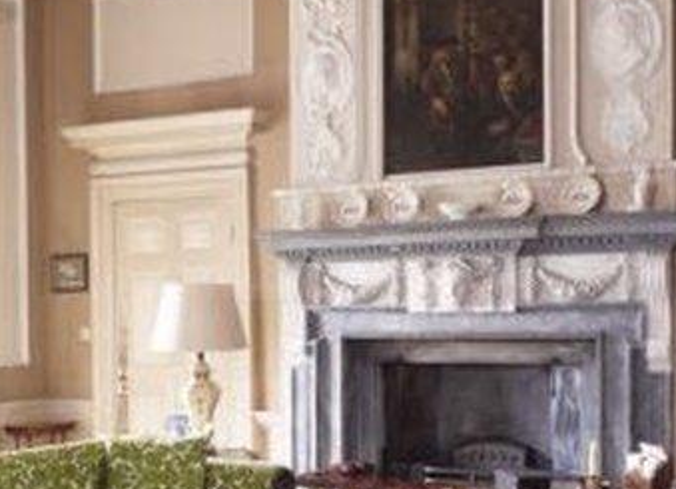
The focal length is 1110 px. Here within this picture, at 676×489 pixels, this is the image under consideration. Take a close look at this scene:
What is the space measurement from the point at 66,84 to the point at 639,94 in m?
3.93

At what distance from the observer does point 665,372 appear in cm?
589

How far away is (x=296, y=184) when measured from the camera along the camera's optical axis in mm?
6838

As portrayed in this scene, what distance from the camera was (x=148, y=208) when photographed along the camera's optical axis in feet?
24.4

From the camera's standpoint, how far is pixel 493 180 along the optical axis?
6.34m

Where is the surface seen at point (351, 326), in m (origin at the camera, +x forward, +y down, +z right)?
(6.60, 0.49, 0.08)

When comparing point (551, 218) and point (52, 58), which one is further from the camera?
point (52, 58)

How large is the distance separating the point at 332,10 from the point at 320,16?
0.28 ft

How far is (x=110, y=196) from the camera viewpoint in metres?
7.56

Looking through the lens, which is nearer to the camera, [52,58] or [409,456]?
[409,456]

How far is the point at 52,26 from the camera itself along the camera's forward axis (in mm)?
7874

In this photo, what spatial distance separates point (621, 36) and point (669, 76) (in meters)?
0.34

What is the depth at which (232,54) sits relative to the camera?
7204 millimetres

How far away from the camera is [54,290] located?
775cm

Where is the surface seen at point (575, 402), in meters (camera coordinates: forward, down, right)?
(6.21, 0.87, 1.30)

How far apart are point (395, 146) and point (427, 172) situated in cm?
26

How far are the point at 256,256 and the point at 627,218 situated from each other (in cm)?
233

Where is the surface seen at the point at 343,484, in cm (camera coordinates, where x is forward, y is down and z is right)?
(580, 126, 3)

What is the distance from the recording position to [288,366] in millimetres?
6797

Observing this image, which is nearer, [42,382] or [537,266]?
[537,266]

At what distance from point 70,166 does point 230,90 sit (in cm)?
139
